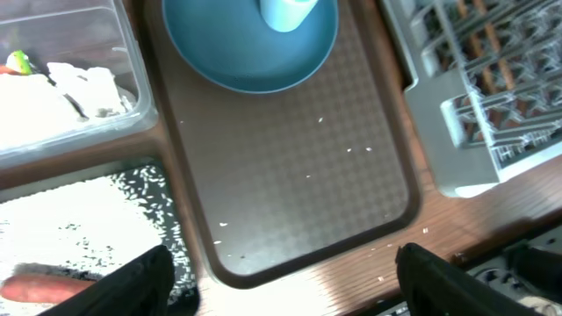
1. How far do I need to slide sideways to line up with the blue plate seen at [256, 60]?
Looks like 3.4 cm left.
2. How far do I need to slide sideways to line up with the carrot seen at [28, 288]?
Looks like 25.5 cm left.
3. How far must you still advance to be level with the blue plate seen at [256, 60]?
About 31.6 cm along the axis.
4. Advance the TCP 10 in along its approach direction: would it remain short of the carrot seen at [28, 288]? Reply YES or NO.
NO.
